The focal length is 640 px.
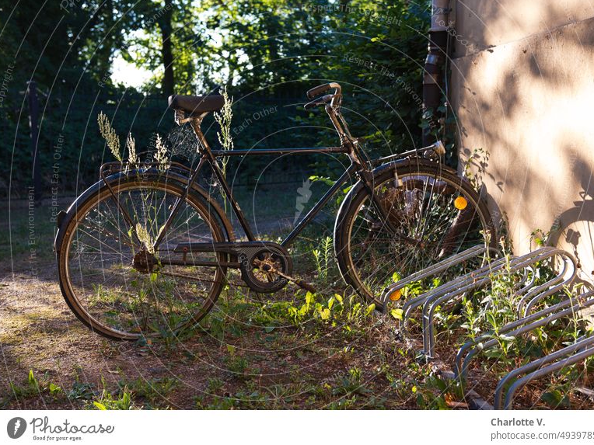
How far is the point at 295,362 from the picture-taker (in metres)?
3.11

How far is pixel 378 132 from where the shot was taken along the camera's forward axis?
484cm

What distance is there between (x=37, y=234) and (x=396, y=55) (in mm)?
4001

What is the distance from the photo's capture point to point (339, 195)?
481 cm

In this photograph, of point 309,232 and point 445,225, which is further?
point 309,232

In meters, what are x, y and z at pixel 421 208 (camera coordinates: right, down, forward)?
(0.73, -0.08, 3.76)

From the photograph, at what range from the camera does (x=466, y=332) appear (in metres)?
3.37

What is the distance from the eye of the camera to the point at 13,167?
8422mm

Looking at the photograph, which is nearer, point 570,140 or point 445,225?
point 570,140

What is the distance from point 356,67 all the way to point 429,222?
5.89ft

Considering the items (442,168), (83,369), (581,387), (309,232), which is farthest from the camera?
(309,232)

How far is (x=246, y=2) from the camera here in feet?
32.5

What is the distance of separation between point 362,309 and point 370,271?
47 cm

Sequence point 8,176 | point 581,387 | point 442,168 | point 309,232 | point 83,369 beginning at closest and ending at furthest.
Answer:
1. point 581,387
2. point 83,369
3. point 442,168
4. point 309,232
5. point 8,176

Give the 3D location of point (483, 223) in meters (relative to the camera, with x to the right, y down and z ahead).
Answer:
(1.09, 0.00, 3.76)

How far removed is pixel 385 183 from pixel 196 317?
1.29 meters

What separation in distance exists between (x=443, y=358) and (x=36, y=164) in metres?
6.60

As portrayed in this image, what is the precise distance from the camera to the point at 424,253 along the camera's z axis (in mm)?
3964

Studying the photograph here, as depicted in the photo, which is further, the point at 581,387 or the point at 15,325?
the point at 15,325

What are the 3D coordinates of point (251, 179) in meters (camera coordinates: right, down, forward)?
(-0.66, -0.62, 9.33)

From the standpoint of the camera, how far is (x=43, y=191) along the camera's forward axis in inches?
343

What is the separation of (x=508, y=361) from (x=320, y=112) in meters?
3.65

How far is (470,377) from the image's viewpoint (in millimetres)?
2797
